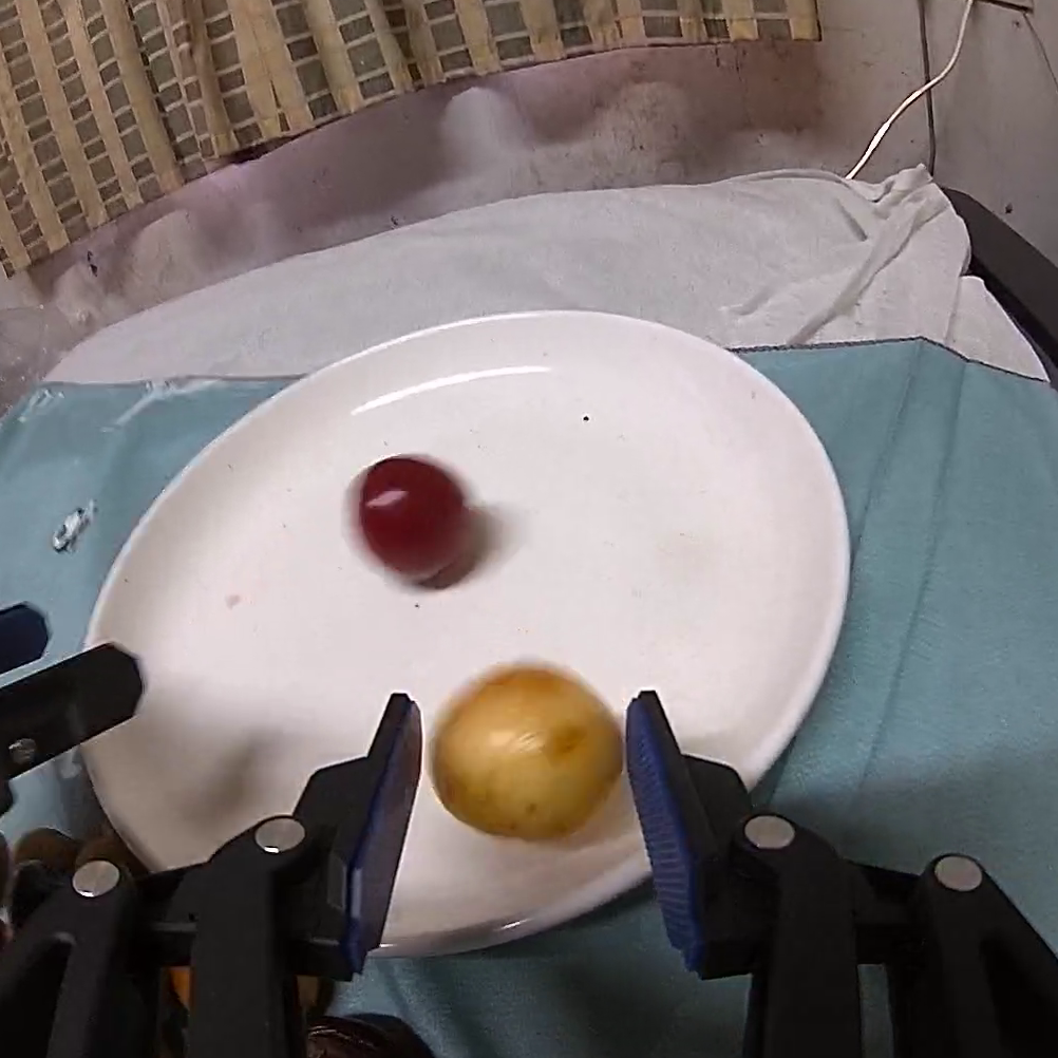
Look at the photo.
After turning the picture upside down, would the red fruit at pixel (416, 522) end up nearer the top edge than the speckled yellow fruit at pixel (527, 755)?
No.

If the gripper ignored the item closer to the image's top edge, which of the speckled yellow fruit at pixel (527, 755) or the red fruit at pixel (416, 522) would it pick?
The speckled yellow fruit.

